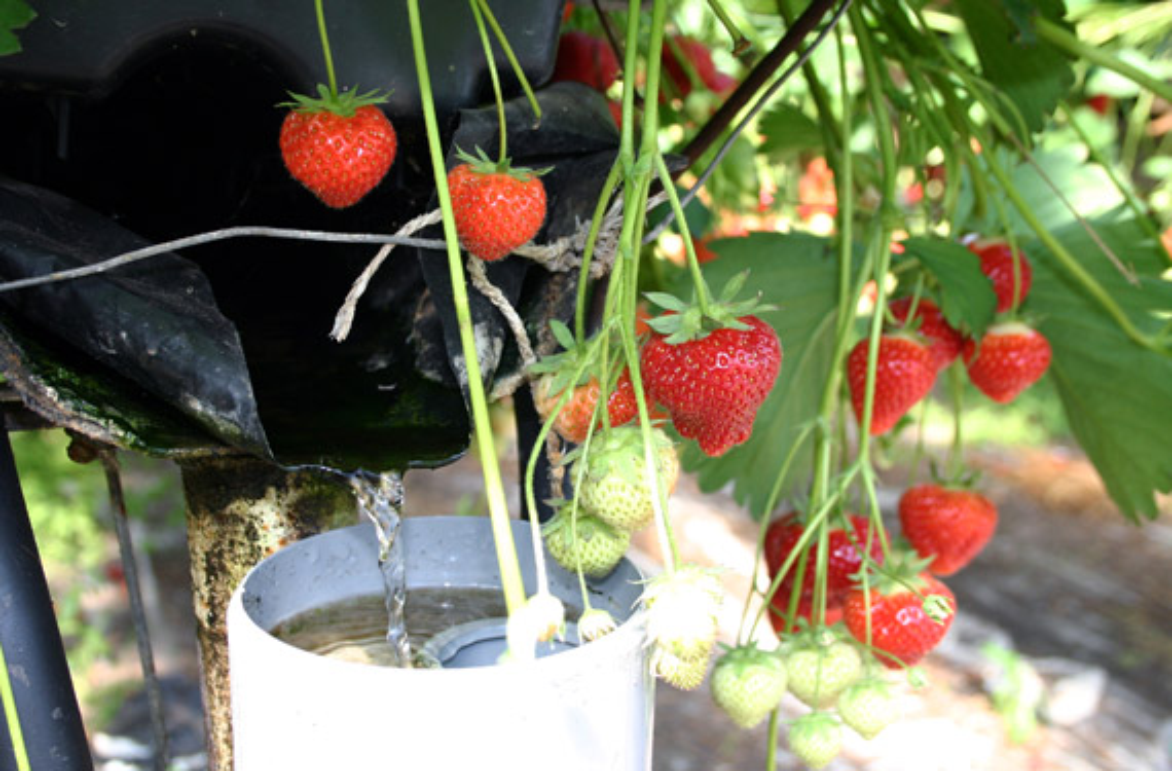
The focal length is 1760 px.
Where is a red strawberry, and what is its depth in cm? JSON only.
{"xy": [714, 381], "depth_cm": 43.4}
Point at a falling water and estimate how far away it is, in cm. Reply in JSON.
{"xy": [389, 549], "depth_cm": 46.7}
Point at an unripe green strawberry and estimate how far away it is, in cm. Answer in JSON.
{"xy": [624, 478], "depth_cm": 41.4}
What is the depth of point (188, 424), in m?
0.421
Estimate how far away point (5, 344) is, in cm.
41.1
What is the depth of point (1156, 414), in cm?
66.4
